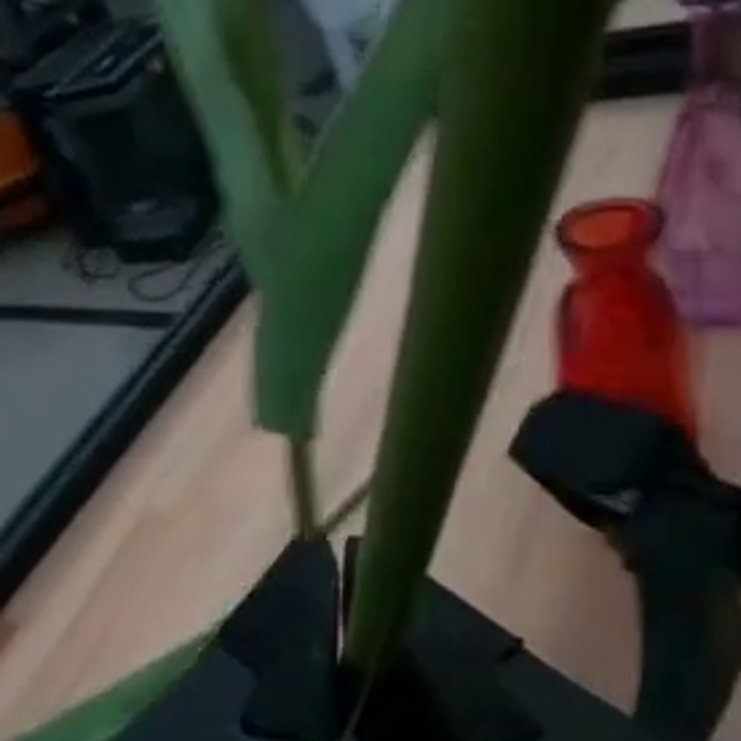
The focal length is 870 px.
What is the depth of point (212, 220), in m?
2.446
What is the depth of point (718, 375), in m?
0.382
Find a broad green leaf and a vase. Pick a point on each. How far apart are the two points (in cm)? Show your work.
Broad green leaf: at (335, 204), depth: about 13.2 cm
Vase: at (621, 333), depth: about 31.5 cm
Difference across the image: about 11.9 cm
Depth difference = 31.5 - 13.2 = 18.3 cm
Distance = sqrt(difference across the image^2 + depth difference^2) = sqrt(11.9^2 + 18.3^2) = 21.8 cm
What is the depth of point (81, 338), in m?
2.248
